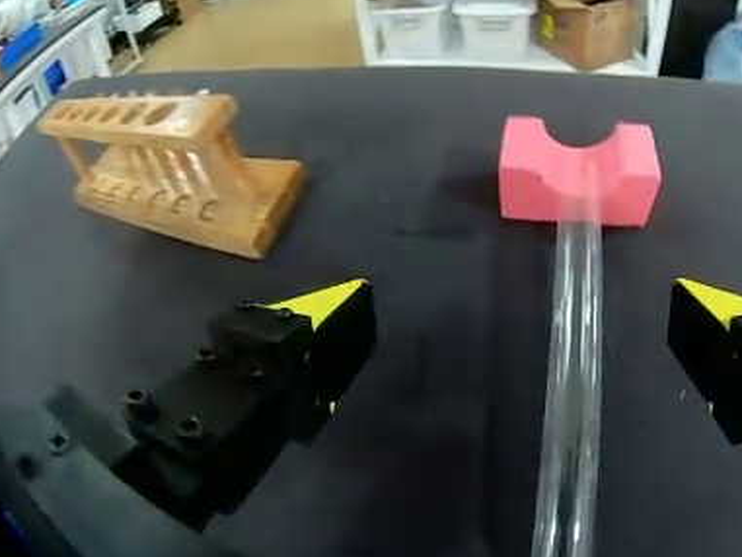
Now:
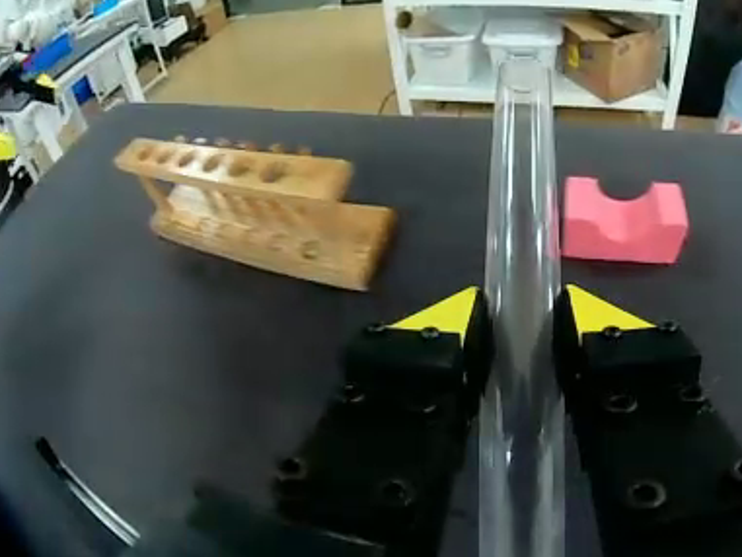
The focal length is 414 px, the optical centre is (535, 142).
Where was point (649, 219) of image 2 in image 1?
[612, 170]
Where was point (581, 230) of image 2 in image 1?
[521, 182]
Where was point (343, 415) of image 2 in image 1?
on the gripper
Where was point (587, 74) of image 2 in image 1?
[562, 45]
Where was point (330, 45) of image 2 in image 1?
[303, 24]
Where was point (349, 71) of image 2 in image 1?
[321, 48]
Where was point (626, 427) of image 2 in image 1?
on the gripper
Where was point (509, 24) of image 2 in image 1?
out of view
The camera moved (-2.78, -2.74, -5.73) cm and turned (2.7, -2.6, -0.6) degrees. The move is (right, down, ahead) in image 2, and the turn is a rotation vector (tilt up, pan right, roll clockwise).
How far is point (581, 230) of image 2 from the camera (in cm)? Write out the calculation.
In image 1: (521, 182)
Lens distortion: small
Without the rotation = (521, 182) rotated by (-2.7, 2.6, 0.6) degrees = (539, 202)
Disparity in x = 539 − 581 = -42 px
Pixels from centre = 539 − 535 = 4 px
Depth = (focal length × move right − pixels from centre × move ahead) ÷ disparity = (414 × (-2.78) − 4 × (-5.73)) ÷ (-42) = (-1150.92 − (-22.92)) ÷ (-42) = -1128 ÷ (-42) = 26.9 cm
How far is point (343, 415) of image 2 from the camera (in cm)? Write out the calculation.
In image 1: it moves with the camera, so can't triangulate
Estimated depth ≈ 5.9 cm
